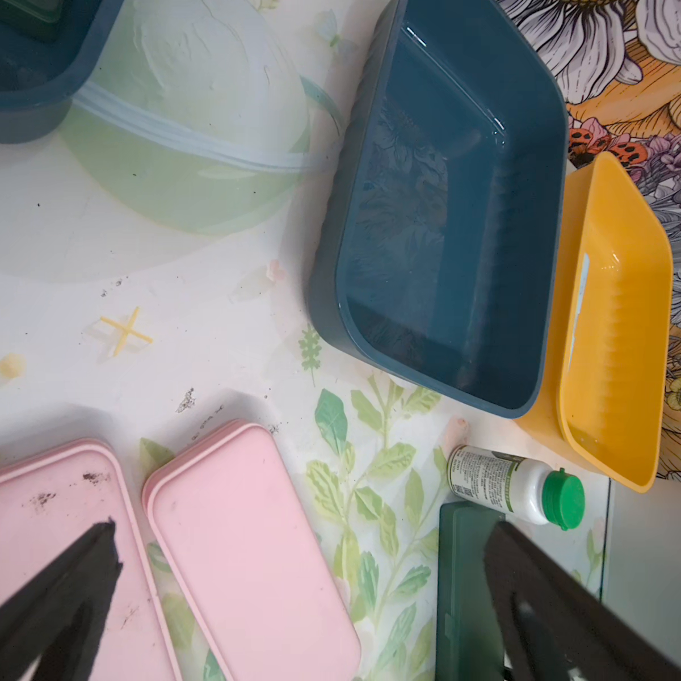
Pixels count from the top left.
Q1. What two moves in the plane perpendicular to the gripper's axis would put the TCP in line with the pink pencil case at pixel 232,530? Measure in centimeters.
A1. 4.5 cm left, 12.3 cm down

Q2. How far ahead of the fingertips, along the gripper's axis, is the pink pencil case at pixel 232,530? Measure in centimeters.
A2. 9.6 cm

